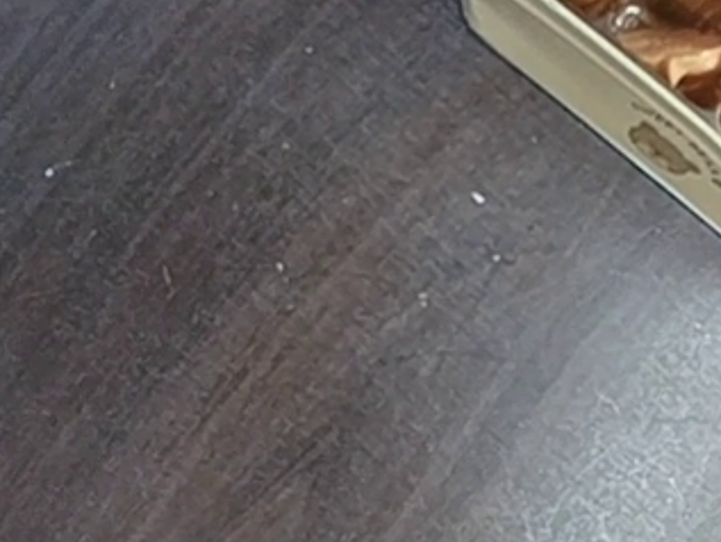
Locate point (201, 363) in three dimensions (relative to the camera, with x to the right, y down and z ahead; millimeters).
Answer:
(-55, 31, 259)

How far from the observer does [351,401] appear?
25.9 cm

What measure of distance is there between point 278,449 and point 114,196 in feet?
0.337

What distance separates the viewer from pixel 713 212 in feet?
0.811

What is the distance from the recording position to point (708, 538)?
25.9cm

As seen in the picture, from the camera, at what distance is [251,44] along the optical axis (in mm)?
259

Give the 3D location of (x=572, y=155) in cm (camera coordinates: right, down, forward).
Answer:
(7.4, -4.1, 25.9)

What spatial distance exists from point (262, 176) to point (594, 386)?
137mm

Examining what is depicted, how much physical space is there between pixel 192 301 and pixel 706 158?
175mm

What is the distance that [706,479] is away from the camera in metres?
0.259

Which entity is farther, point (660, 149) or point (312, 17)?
point (312, 17)

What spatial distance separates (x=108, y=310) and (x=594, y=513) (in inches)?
7.34

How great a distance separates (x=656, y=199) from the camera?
0.851 ft

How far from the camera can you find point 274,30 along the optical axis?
259mm

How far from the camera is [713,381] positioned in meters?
0.259

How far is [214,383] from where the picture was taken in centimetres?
25.9

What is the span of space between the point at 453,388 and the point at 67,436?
0.456ft

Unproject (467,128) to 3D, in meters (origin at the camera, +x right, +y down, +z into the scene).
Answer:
(0.036, -0.049, 0.259)

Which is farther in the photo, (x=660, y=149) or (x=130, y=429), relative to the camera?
(x=130, y=429)

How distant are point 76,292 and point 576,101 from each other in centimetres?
18.5

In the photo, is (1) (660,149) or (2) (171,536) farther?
(2) (171,536)
